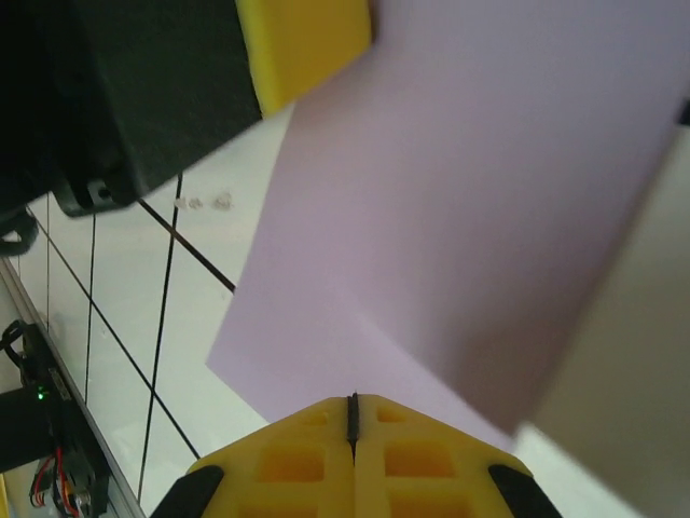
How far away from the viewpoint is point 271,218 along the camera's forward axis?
150 mm

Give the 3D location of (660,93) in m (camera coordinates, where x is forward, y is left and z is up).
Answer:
(0.074, -0.055, 0.030)

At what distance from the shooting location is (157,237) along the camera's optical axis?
213 mm

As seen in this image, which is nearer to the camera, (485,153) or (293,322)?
(485,153)

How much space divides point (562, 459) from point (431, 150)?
7.7 cm

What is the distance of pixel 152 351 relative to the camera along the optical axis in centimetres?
23.6

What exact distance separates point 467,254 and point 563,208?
24 mm

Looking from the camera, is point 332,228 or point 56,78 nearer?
point 56,78

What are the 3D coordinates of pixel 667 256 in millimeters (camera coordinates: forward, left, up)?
(76, -58, 1)

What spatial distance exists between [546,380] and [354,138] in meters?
0.079

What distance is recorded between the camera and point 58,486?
1.163ft

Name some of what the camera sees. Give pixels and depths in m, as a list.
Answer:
- sheet (431, 216): 0.107 m

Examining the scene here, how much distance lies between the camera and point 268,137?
0.478 ft

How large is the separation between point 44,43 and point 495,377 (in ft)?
0.410

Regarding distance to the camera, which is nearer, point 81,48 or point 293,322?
point 81,48

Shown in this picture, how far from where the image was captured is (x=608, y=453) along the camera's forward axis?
3.40 inches

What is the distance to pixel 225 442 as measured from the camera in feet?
0.629

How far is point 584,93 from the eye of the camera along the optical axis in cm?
8.1
